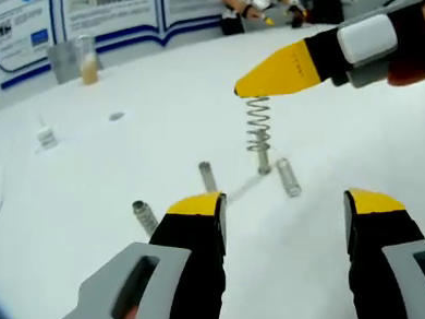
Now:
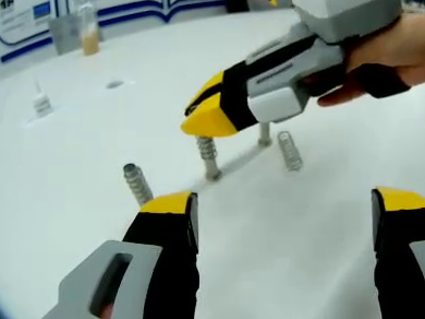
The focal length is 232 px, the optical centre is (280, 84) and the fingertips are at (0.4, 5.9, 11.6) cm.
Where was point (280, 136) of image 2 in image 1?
[279, 163]
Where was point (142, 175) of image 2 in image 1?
[150, 211]
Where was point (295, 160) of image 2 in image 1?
[294, 187]
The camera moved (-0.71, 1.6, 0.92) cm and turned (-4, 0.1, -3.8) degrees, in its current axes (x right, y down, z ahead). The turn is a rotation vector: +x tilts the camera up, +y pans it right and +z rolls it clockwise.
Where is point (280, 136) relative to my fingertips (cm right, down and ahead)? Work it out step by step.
Same point in image 1: (279, 163)
Lens distortion: small
With the camera's turn undone = (279, 163) rotated by (4, -0.1, 3.8) degrees = (274, 145)
Disparity in y = 145 - 136 = 9 px, too small to triangulate
Depth by eye ≈ 26.4 cm
Right of the camera = (x - centre x) * depth / focal length = (280 - 280) * 26.4 / 232 = 0.0 cm
Down from the camera = (y - centre y) * depth / focal length = (136 - 84) * 26.4 / 232 = 5.9 cm
Offset = (right, down, depth) - fingertips = (0.0, 5.9, 26.4) - (0.4, 5.9, 11.6) = (-0.4, 0.0, 14.8) cm
Would closing now pinch that exact spot? no
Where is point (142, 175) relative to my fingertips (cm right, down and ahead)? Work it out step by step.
Same point in image 1: (150, 211)
Lens distortion: too large to triangulate
Depth by eye ≈ 14.4 cm
Right of the camera ≈ -10.5 cm
Down from the camera ≈ 6.9 cm
Offset = (right, down, depth) - fingertips = (-10.5, 6.9, 14.4) - (0.4, 5.9, 11.6) = (-10.9, 1.0, 2.8) cm
Would closing now pinch that exact spot? no
